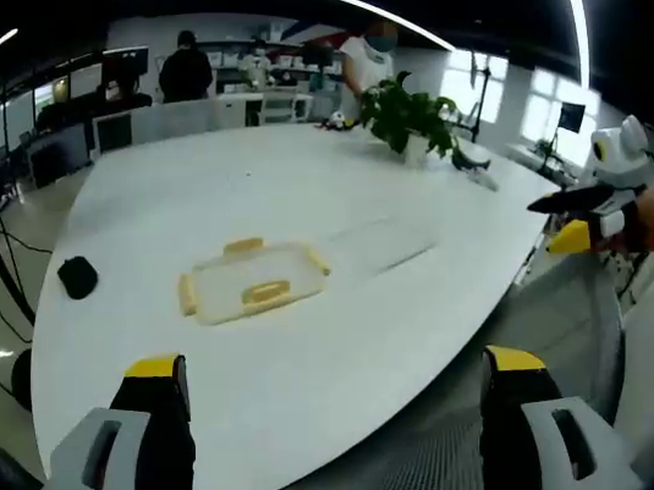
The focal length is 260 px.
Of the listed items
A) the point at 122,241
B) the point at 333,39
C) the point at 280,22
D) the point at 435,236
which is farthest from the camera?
the point at 333,39

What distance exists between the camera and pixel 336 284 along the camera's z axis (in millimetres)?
358

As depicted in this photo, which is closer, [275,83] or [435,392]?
[435,392]

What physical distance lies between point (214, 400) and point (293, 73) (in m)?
5.313

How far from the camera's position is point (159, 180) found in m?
0.571

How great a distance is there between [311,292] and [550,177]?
3695 millimetres

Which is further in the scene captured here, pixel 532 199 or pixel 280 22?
pixel 280 22

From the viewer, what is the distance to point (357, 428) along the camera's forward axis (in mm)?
199

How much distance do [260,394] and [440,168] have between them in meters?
0.958

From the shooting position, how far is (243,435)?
0.180 m

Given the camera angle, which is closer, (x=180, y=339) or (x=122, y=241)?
(x=180, y=339)

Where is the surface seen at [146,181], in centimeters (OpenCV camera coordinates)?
(-48.9, -16.5, 55.8)

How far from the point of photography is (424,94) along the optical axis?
0.736 m

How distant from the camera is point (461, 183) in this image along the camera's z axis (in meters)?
0.790

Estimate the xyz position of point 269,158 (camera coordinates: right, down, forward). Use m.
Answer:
(-0.176, -0.262, 0.746)

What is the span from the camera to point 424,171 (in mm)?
825

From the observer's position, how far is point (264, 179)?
2.029 ft

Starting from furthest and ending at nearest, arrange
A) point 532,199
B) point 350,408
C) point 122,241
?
point 532,199 > point 122,241 > point 350,408

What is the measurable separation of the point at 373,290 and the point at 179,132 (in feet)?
3.556

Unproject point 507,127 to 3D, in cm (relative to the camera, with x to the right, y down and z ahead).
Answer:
(355.0, -228.3, 379.4)

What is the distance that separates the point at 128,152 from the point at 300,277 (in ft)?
3.178

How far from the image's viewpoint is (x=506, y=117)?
3748 millimetres

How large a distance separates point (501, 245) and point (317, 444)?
21.30 inches
